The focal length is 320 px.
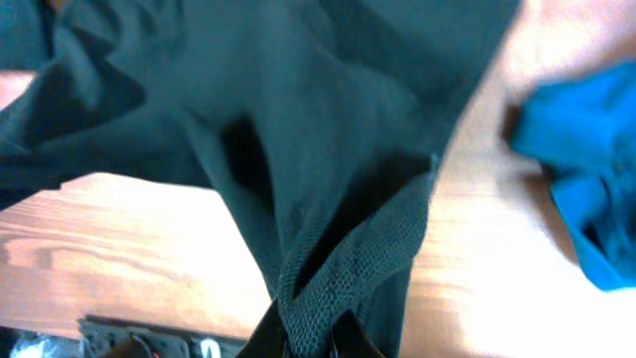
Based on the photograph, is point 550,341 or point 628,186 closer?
point 628,186

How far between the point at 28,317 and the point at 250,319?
51.7cm

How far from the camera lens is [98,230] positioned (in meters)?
0.54

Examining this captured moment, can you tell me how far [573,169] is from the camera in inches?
11.66

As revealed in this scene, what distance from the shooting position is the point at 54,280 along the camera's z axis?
60.2cm

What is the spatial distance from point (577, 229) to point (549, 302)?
120 millimetres

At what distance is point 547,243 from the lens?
0.34 metres

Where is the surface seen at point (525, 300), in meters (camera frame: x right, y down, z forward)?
(0.237, 0.138, 0.360)

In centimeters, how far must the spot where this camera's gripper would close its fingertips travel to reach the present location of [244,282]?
40.6

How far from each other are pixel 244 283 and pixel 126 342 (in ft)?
0.76

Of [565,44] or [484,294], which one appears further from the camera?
[484,294]

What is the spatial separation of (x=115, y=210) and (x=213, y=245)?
18.6 centimetres

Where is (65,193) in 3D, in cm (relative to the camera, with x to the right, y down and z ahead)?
(-43.0, 2.6, 55.0)

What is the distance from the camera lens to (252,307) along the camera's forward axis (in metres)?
0.47

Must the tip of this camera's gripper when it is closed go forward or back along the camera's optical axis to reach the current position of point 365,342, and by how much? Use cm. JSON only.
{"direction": "back", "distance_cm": 3.5}

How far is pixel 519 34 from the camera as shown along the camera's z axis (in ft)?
1.04

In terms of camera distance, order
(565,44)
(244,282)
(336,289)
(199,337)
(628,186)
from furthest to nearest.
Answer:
(199,337), (244,282), (565,44), (628,186), (336,289)

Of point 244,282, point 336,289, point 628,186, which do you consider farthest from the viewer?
point 244,282

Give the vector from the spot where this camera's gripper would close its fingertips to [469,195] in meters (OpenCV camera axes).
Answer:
(0.173, -0.016, 0.263)

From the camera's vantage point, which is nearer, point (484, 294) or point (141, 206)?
point (484, 294)

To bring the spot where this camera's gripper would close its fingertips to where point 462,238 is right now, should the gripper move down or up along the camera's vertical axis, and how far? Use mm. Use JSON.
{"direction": "down", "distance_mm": 34}

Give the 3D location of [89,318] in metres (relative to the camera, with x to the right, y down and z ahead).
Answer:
(-0.414, 0.259, 0.588)

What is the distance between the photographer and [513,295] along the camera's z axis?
14.28 inches

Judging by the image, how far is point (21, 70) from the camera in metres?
0.48

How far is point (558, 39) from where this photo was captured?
0.31 meters

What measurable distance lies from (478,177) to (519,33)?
0.15m

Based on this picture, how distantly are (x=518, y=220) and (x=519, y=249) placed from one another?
3.3 centimetres
